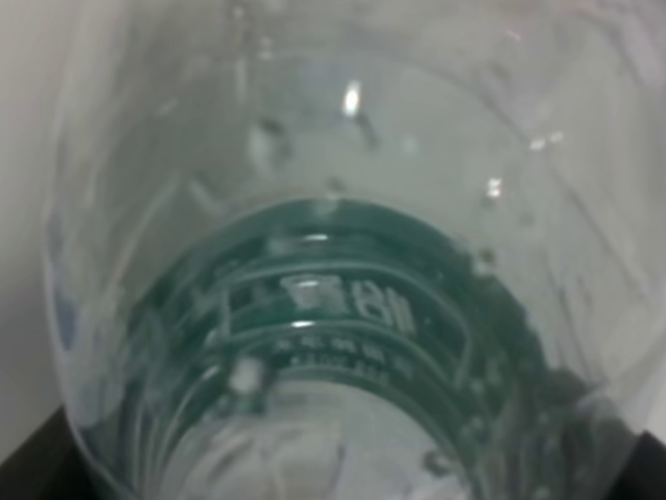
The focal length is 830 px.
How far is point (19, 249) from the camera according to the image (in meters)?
0.252

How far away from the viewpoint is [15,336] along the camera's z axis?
24.0 cm

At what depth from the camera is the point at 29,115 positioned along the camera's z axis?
0.896 ft

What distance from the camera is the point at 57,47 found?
287mm

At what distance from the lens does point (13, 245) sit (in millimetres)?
253

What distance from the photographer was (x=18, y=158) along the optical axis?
26.5 cm

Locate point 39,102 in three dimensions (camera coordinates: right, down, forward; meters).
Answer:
(-0.098, -0.049, 0.276)

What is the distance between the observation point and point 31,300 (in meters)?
0.246

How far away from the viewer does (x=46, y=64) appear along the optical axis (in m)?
0.283

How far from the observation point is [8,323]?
0.791ft
